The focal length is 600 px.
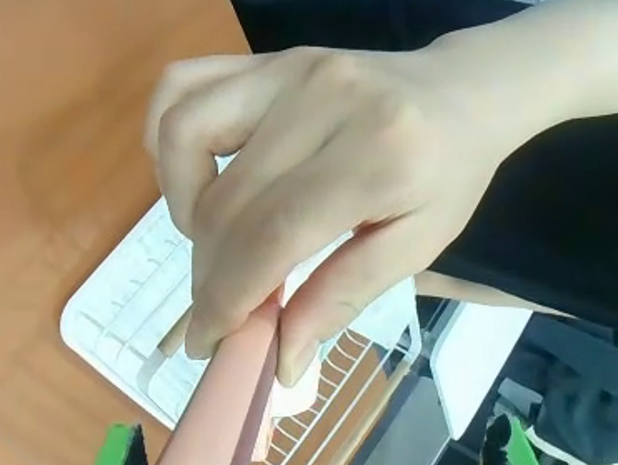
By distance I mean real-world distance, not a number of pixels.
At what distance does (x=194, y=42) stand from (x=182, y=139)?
359 millimetres

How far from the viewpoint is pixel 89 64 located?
0.44 metres

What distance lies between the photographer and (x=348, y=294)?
204mm

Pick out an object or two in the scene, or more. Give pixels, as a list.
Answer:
- pink utensil [212,462]

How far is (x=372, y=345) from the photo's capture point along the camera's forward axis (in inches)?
40.30

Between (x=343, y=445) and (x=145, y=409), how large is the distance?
562 mm

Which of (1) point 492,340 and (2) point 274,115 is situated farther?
(1) point 492,340

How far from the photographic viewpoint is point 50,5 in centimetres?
40.1

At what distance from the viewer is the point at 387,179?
184mm

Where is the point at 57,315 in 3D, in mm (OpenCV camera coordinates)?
(-221, 71, 496)

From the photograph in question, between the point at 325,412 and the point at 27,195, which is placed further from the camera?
the point at 325,412

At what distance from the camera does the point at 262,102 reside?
0.645ft

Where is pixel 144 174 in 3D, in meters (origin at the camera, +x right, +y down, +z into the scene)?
(-0.147, -0.053, 0.526)

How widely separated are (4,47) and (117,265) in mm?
218

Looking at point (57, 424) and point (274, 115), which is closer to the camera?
point (274, 115)

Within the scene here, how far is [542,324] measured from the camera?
240.1 cm

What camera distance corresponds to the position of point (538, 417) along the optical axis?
2342 millimetres

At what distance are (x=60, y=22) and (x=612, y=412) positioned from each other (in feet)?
7.46
